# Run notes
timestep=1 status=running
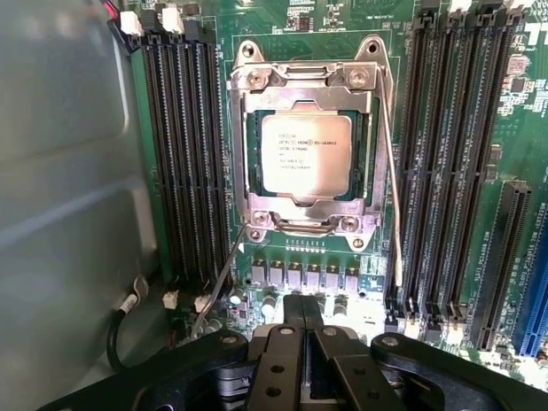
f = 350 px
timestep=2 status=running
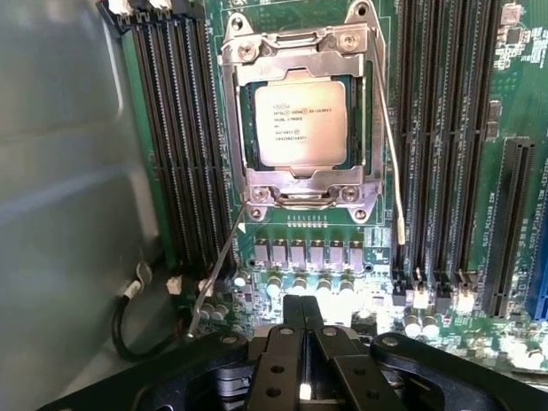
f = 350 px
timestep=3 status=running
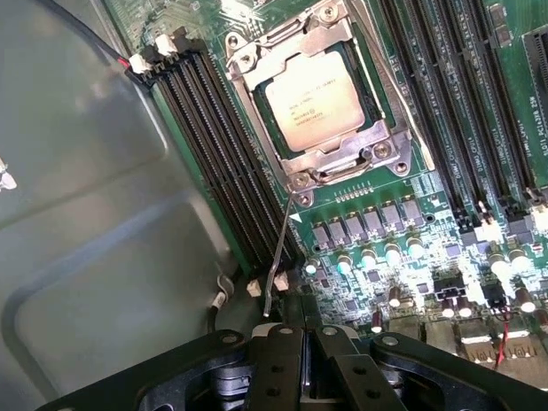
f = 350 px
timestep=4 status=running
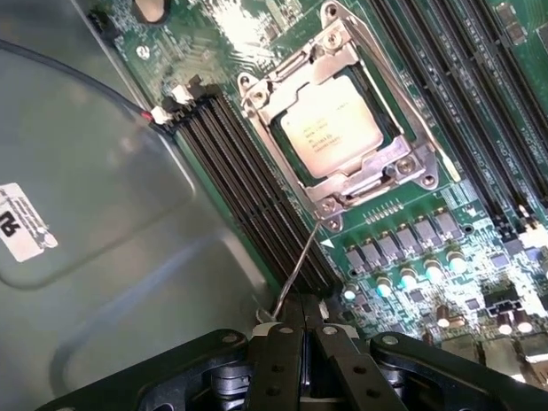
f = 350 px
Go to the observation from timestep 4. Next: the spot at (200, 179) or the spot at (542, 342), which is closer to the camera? The spot at (542, 342).
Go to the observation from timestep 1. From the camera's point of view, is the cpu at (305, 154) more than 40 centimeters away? No.
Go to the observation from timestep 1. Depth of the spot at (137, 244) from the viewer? 20.5 centimeters.
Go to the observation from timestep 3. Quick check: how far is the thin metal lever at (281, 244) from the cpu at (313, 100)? 7.8 centimeters.
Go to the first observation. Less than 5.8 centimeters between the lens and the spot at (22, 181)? No.
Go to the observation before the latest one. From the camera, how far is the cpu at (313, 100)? 17.6 centimeters.
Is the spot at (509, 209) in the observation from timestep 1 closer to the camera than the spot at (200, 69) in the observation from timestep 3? Yes.
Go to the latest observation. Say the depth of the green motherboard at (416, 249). 18.8 centimeters.
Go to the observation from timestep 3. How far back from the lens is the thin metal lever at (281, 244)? 19.5 centimeters.
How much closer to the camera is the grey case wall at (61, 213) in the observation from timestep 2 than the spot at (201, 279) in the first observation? 6.4 centimeters.
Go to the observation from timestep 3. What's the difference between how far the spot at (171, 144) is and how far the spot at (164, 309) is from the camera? 3.7 centimeters.
